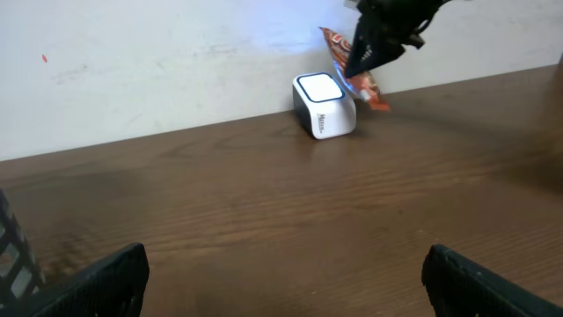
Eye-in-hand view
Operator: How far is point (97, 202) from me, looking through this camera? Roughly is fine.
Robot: About 16in from the camera.
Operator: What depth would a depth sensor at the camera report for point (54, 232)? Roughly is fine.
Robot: That's 14in.
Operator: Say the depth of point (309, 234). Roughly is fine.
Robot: The camera is 13in from point (309, 234).
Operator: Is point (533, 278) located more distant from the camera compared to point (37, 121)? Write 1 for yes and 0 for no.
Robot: 0
